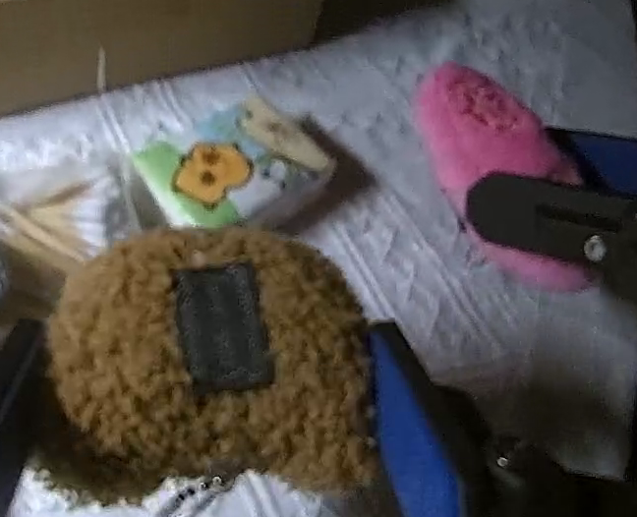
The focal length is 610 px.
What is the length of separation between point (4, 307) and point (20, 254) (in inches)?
0.77

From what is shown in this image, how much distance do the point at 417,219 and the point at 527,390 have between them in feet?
0.279

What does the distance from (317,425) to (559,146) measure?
0.383 ft

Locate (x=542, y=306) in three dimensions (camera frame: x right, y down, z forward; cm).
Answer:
(9.6, 2.2, 24.6)

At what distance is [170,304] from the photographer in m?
0.107

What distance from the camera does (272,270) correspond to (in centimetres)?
11.6

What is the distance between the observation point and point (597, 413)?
0.733 feet

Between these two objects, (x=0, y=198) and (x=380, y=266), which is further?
(x=380, y=266)

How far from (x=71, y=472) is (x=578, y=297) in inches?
8.82

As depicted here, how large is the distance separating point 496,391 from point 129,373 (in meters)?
0.158

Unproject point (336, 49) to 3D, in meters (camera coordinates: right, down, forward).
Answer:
(0.012, -0.108, 0.303)

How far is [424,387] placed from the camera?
10.0cm

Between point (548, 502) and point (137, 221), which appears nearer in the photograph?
point (548, 502)

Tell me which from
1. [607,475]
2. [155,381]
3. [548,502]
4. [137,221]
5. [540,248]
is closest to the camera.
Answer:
[548,502]

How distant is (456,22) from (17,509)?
339mm

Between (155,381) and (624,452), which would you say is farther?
(624,452)

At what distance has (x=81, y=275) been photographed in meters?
0.111

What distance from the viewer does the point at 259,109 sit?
0.231 meters

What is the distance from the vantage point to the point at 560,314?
0.246 metres

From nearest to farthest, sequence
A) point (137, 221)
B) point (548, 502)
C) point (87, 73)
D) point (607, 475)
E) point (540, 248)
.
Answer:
point (548, 502) → point (540, 248) → point (137, 221) → point (607, 475) → point (87, 73)

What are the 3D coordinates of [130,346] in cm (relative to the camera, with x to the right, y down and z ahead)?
(-3.2, 1.6, 10.2)

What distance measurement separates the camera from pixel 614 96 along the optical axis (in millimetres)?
348

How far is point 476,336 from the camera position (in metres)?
0.229
